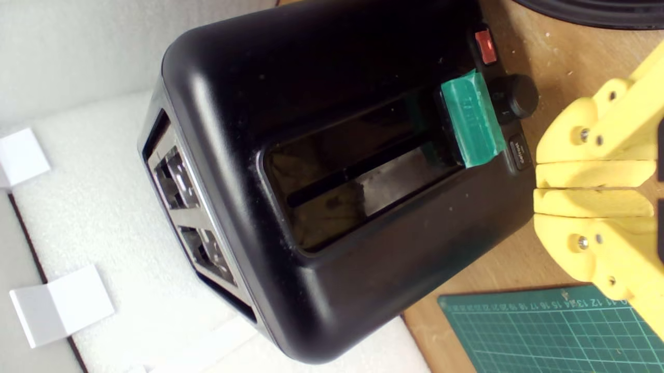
How far is the black dial from me, looking through this camera in mm? Answer: 165 millimetres.
please estimate depth for the spot at (90, 108)
Give it in mm. Answer: 592 millimetres.
